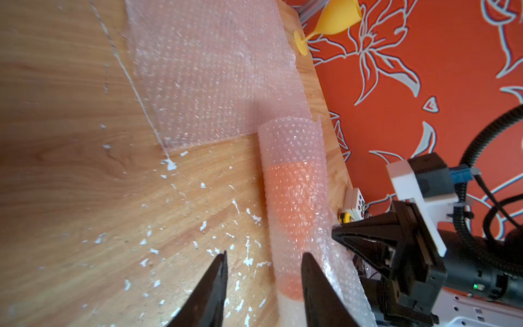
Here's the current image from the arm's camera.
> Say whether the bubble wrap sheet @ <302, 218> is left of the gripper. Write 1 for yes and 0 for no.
0
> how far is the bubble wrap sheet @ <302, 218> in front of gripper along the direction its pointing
4.9 inches
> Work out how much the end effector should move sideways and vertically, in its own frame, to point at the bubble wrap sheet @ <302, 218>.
2.1 inches right and 3.6 inches down
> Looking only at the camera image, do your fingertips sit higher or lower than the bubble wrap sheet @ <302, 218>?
lower
